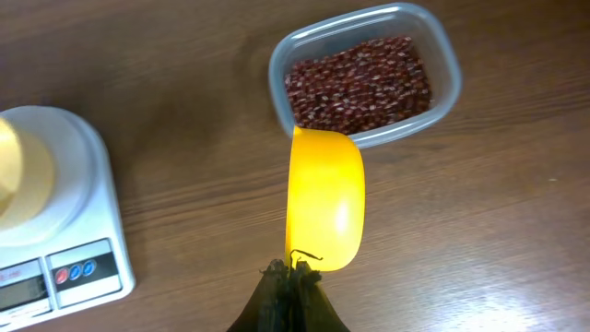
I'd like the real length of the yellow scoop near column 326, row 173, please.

0.050m

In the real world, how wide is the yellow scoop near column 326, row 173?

0.026m

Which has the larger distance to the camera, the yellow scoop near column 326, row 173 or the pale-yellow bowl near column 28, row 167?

The pale-yellow bowl

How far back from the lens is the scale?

0.299m

